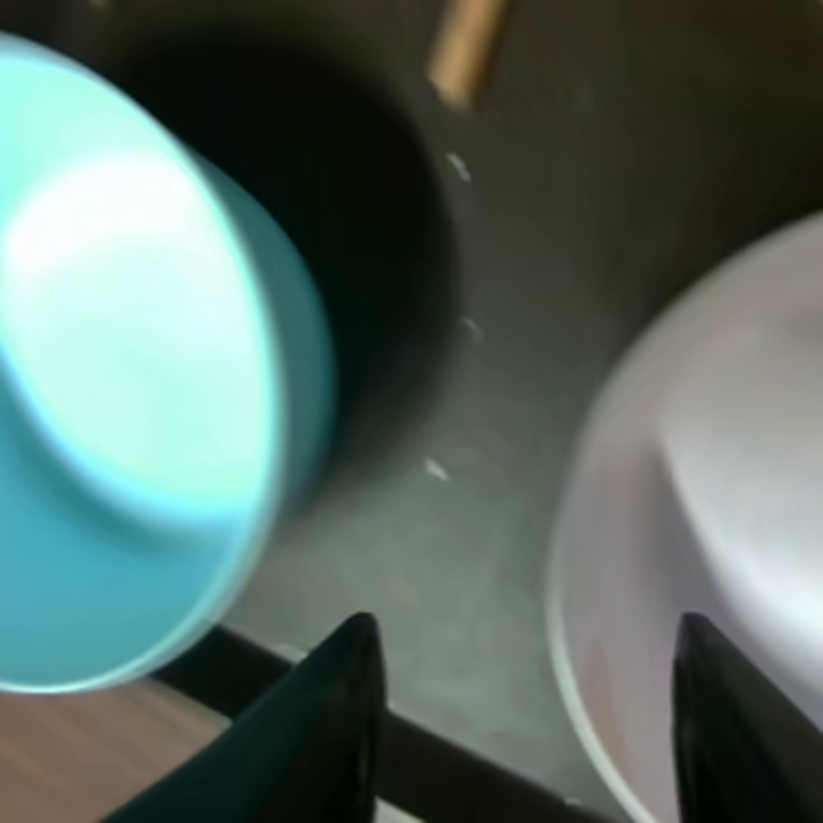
The lateral shift required before the jaws line up with the light blue bowl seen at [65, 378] is 0.11 m to the left.
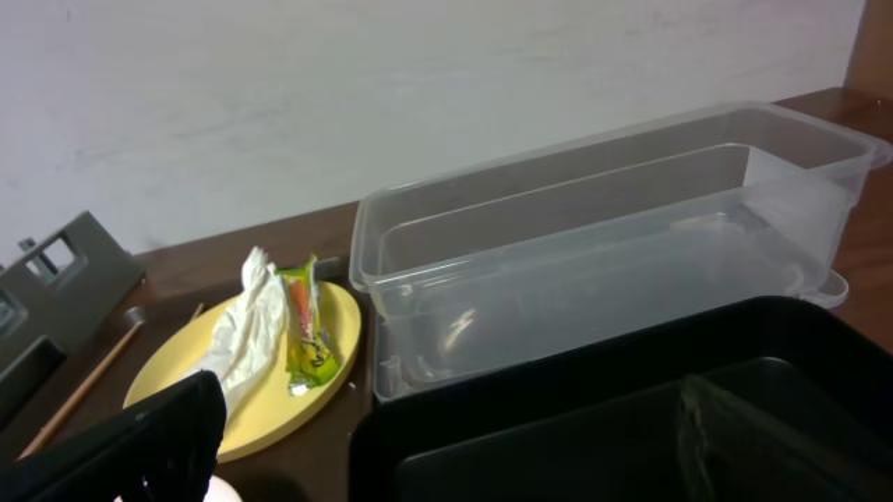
The lateral shift required before the jaws line up with the round yellow plate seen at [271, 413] is 0.12 m to the left.
